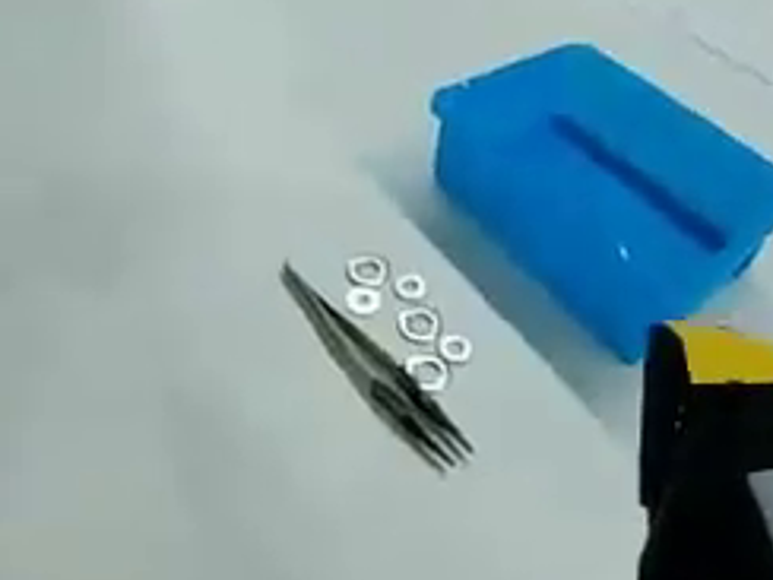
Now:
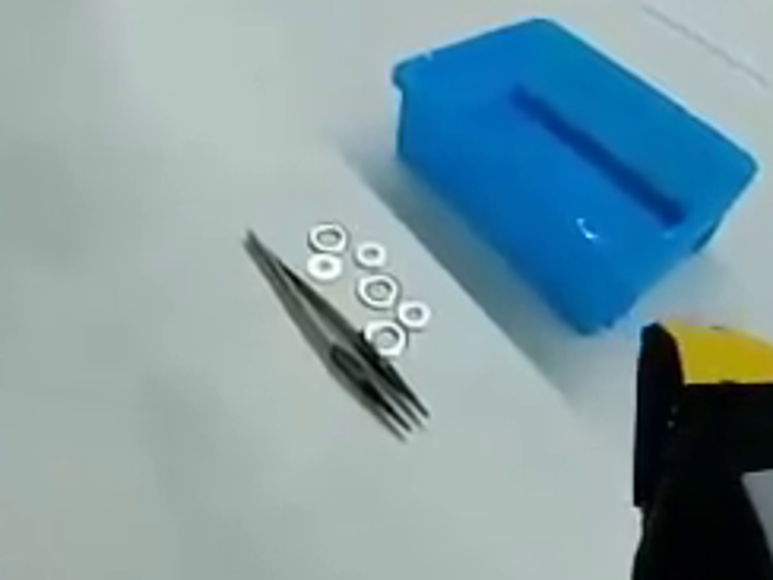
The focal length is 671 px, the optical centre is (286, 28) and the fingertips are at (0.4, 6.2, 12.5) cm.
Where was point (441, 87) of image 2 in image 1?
[480, 114]
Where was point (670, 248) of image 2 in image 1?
[711, 274]
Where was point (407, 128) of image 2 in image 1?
[445, 156]
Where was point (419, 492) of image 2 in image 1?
[455, 523]
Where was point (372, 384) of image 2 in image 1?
[414, 419]
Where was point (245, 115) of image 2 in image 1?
[281, 144]
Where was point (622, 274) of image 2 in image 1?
[664, 301]
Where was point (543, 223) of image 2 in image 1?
[584, 251]
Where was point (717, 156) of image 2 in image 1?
[758, 179]
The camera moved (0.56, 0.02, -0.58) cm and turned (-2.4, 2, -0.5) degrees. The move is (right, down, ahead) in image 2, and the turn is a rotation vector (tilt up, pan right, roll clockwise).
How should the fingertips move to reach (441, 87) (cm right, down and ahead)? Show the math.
Same point in image 1: (480, 114)
Lens distortion: too large to triangulate
Estimated depth ≈ 35.8 cm
Right of the camera ≈ 8.5 cm
Down from the camera ≈ 3.2 cm
From the fingertips = (right, down, depth) - fingertips = (8.5, 3.2, 35.8) - (0.4, 6.2, 12.5) = (8.1, -3.0, 23.3) cm
If I closed now, would that point be between the fingertips? no
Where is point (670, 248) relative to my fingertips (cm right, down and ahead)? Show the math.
Same point in image 1: (711, 274)
Lens distortion: too large to triangulate
Estimated depth ≈ 22.8 cm
Right of the camera ≈ 15.5 cm
Down from the camera ≈ 8.9 cm
From the fingertips = (right, down, depth) - fingertips = (15.5, 8.9, 22.8) - (0.4, 6.2, 12.5) = (15.1, 2.7, 10.3) cm
If I closed now, would that point be between the fingertips? no
